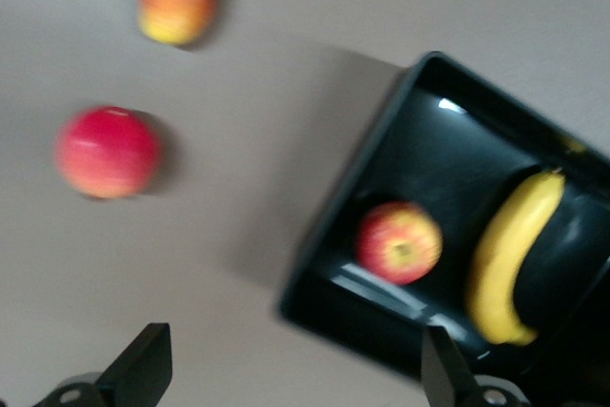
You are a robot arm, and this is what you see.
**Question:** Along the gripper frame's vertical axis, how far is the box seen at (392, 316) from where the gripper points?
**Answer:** 0.105 m down.

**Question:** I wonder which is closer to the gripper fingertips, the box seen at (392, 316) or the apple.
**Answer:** The apple.

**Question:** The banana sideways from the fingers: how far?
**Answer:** 0.186 m to the right.

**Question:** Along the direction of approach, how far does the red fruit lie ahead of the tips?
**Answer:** Approximately 0.186 m.

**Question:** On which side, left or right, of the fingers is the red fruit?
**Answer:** Left.

